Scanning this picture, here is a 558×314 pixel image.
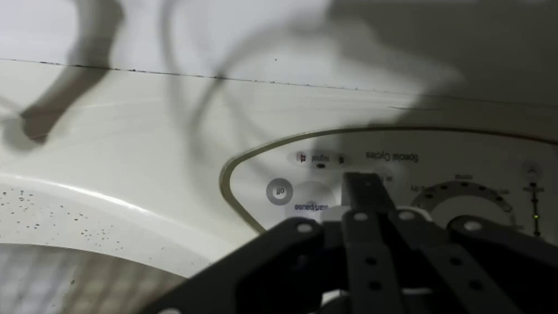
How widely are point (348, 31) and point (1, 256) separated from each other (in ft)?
1.749

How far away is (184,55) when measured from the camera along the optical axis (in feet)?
0.881

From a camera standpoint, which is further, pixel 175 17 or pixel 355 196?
pixel 175 17

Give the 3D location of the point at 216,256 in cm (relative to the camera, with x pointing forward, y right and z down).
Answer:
(28.2, -4.3, 6.9)

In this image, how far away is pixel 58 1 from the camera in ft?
0.769

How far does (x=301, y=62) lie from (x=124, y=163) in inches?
5.29

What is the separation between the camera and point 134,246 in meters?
0.301

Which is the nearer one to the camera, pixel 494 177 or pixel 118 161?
pixel 118 161

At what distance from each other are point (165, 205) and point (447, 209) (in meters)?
0.200

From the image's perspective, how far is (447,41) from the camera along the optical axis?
26.6 centimetres

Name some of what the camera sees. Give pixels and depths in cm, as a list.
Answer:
- control panel [486,163]: 30.8 cm

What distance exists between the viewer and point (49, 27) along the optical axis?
9.75 inches

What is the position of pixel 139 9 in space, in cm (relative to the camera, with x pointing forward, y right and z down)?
(24.0, -8.3, -8.7)

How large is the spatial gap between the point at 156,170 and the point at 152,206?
0.023 m

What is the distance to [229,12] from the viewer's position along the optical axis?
0.798ft

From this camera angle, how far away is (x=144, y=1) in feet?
0.775

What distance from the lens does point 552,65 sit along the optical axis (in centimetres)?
28.5

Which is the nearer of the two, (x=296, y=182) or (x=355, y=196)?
(x=355, y=196)
